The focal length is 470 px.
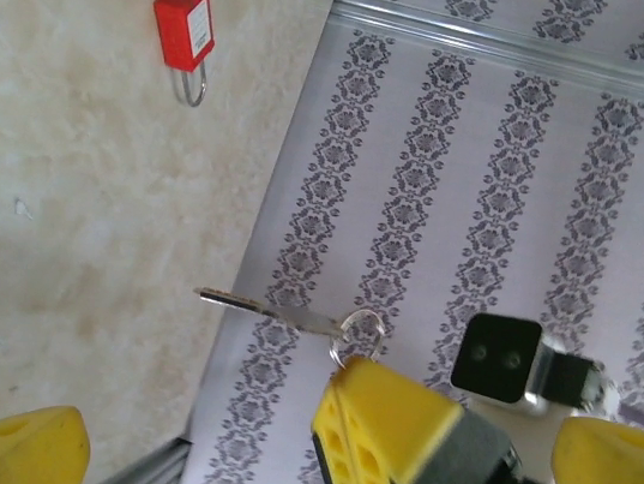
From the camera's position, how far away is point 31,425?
0.260ft

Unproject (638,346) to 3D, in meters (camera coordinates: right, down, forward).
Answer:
(0.457, 0.151, 0.673)

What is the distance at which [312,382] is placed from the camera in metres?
0.699

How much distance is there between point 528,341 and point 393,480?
103mm

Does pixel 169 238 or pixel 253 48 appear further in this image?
pixel 253 48

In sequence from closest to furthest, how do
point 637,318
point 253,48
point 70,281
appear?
1. point 70,281
2. point 253,48
3. point 637,318

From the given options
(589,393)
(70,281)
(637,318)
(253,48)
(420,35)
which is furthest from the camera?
(420,35)

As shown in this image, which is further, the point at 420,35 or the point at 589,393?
the point at 420,35

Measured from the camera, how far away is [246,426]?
69.3cm

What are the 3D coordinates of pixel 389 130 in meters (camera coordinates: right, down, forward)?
(0.107, -0.177, 0.760)

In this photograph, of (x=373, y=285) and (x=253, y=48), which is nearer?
(x=253, y=48)

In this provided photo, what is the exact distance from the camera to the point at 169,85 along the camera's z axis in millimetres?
348

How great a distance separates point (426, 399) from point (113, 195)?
0.832 feet

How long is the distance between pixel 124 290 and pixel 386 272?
0.436m

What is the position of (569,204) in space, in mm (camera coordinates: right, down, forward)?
(373, -56, 716)

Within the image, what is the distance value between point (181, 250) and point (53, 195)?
0.650 feet

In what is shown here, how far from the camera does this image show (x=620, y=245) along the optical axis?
2.294 ft

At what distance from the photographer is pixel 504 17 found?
2.342 ft

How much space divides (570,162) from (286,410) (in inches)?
22.50

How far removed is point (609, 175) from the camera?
71.7 centimetres

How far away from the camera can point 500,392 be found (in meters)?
0.209

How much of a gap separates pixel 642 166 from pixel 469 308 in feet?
1.109

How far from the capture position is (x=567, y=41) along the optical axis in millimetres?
714
